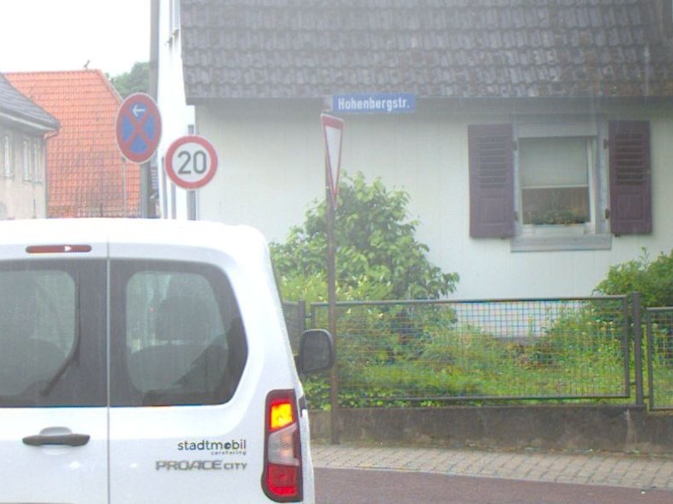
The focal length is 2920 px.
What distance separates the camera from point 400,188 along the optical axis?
31.7 m

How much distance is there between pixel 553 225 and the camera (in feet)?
108

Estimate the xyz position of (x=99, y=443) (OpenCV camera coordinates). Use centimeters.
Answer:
(-85, 68, 1046)

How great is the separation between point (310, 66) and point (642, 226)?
414cm

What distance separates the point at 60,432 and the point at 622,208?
75.6 feet

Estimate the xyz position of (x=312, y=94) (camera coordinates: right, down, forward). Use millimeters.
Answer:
(-262, -1722, 32215)

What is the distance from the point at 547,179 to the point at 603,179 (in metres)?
0.66

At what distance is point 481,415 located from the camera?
75.4ft

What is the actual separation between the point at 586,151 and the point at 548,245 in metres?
1.21

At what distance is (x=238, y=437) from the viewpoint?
10518mm

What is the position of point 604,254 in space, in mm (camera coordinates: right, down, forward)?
(2996, 28, 32870)

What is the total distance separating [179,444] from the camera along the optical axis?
1047cm

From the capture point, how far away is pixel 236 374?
1054cm

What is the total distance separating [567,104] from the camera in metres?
32.5

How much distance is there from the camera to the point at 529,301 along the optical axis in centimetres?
3278

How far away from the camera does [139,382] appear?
10470 mm

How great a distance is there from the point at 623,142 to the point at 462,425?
1058 cm

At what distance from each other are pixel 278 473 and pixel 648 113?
22700mm
